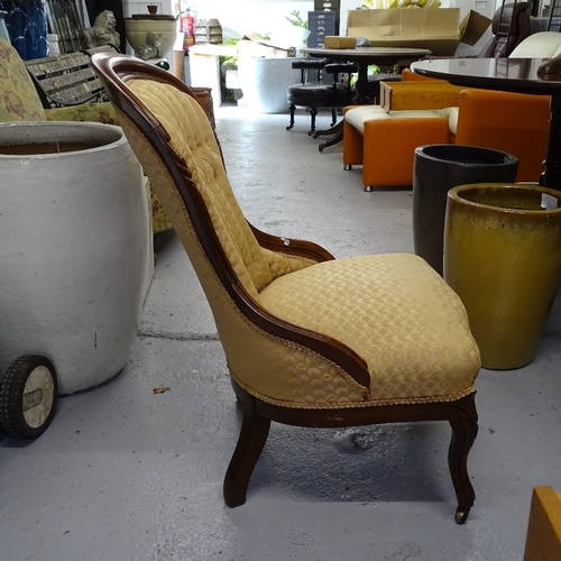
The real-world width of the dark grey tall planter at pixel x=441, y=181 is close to 0.50 metres.
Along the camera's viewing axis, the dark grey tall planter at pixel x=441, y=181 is 4.52 metres out.
